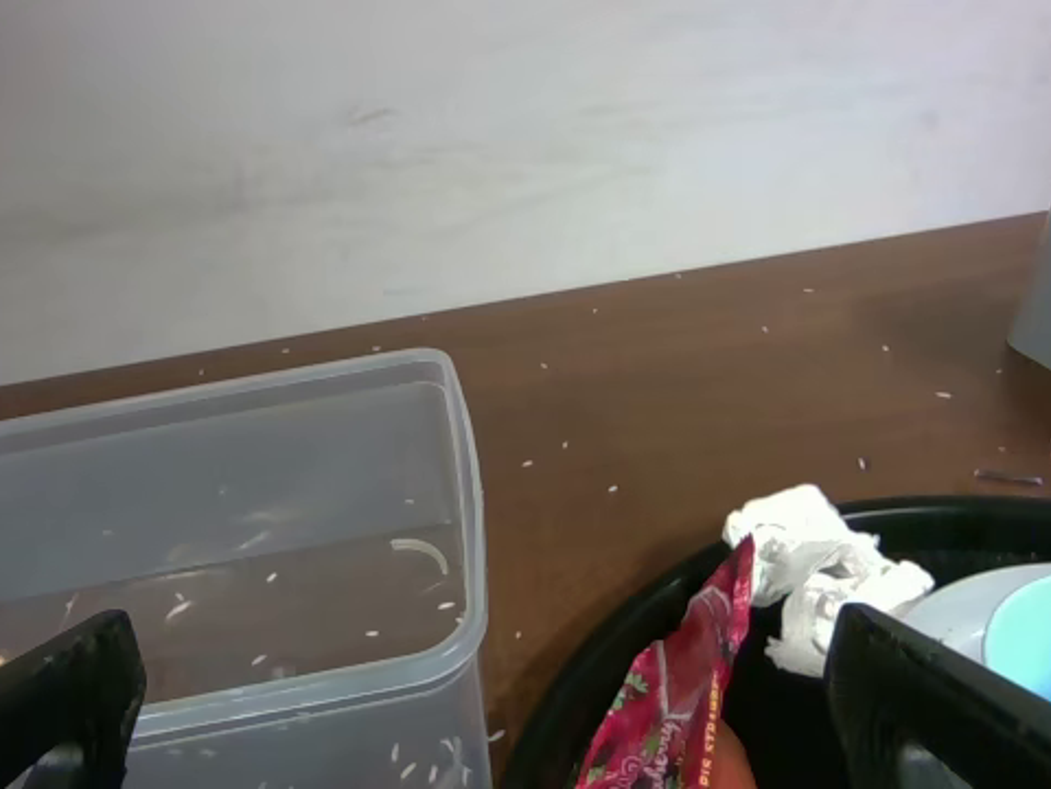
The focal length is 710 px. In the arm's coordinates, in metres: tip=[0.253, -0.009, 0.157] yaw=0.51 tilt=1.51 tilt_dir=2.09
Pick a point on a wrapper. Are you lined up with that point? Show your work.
Wrapper: at (677, 680)
Spot straight below the gripper: below the image
Offset right in the image: about 0.048 m
Offset up in the image: about 0.105 m
Image right, in the arm's axes = (cos(yaw), sin(yaw)) = (cos(0.51), sin(0.51)) = (0.873, 0.488)
Image up, in the arm's axes = (-sin(yaw), cos(yaw)) = (-0.488, 0.873)
Move = offset right * image right + offset up * image up = 0.048 * (0.873, 0.488) + 0.105 * (-0.488, 0.873) = (-0.009, 0.115) m
Goal = tip + move = (0.253, -0.009) + (-0.009, 0.115) = (0.244, 0.106) m
Distance to move = sqrt((-0.009)^2 + 0.115^2) = 0.115 m
Lined up (within 0.02 m)? 0.115 >= 0.02, so no
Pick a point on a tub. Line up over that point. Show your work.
Tub: at (226, 546)
Spot straight below the gripper: below the image
Offset right in the image: about -0.162 m
Offset up in the image: about 0.220 m
Image right, in the arm's axes = (cos(yaw), sin(yaw)) = (cos(0.51), sin(0.51)) = (0.873, 0.488)
Image up, in the arm's axes = (-sin(yaw), cos(yaw)) = (-0.488, 0.873)
Move = offset right * image right + offset up * image up = -0.162 * (0.873, 0.488) + 0.220 * (-0.488, 0.873) = (-0.249, 0.113) m
Goal = tip + move = (0.253, -0.009) + (-0.249, 0.113) = (0.004, 0.104) m
Distance to move = sqrt((-0.249)^2 + 0.113^2) = 0.273 m
Lined up to begin with (within 0.02 m)? 0.273 >= 0.02, so no
